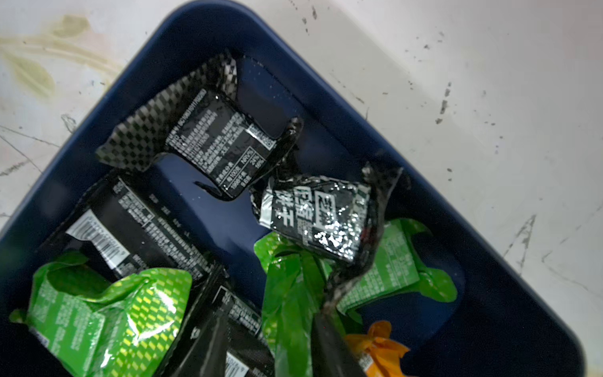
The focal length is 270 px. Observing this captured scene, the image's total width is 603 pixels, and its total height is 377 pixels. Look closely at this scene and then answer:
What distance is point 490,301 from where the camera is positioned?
0.149 metres

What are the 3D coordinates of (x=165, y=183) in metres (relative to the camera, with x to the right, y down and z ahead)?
(-0.071, -0.002, 0.132)

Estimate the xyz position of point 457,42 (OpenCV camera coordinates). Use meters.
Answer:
(0.079, -0.070, 0.147)

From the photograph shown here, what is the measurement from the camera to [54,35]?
0.117m

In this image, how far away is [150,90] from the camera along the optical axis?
0.093m

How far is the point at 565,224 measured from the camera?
0.171 metres

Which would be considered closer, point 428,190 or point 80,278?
point 428,190

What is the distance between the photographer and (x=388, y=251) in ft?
0.437

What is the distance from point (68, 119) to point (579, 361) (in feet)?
0.767

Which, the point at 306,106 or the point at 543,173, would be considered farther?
the point at 543,173

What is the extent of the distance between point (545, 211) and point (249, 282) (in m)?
0.167

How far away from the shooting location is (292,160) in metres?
0.136

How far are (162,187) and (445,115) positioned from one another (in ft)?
0.503

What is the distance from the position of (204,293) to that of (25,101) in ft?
0.429

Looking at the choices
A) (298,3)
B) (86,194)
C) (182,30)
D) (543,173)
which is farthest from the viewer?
(543,173)

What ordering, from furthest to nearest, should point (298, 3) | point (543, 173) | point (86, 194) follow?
point (543, 173), point (298, 3), point (86, 194)

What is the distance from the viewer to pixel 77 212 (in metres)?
0.107

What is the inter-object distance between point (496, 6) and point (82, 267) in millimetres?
243

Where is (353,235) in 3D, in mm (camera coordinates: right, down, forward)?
(20, 17, 111)

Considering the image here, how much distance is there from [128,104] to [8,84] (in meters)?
0.097

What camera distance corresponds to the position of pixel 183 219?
0.136 m

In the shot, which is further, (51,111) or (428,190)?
(51,111)

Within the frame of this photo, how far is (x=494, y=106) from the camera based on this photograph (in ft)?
0.509
